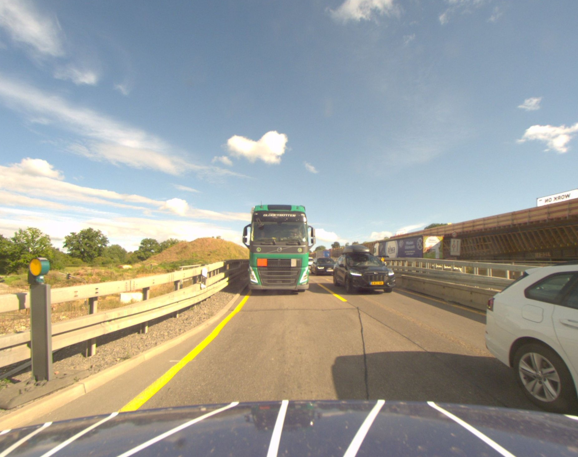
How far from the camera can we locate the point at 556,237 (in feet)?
93.9

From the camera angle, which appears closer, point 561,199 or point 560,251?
point 561,199

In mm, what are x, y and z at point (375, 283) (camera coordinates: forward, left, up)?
(11001, -3394, -2190)

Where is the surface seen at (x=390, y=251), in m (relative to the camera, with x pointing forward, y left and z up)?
(42.39, -15.19, -3.57)

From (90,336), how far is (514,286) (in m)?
5.48

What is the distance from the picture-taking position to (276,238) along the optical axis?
13.0m

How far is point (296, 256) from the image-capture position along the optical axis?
11.6m

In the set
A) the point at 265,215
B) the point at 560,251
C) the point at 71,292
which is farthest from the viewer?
the point at 71,292

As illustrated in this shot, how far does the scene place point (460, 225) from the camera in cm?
3604

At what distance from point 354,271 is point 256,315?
522 centimetres

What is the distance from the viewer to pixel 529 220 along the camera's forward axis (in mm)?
26448

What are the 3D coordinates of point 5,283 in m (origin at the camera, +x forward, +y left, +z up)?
(66.02, 67.98, -13.18)

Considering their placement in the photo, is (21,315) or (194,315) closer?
(21,315)

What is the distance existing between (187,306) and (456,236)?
35.1 m

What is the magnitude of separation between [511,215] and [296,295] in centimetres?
2730

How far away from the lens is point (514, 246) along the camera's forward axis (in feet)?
101

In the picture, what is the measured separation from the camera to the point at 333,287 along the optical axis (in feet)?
47.1

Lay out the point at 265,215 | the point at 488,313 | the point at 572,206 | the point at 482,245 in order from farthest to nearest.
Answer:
the point at 482,245 > the point at 572,206 > the point at 265,215 > the point at 488,313

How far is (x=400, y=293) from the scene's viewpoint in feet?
40.5

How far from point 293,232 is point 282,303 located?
151 inches

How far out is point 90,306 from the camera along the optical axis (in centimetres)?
408

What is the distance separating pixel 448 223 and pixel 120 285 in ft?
222
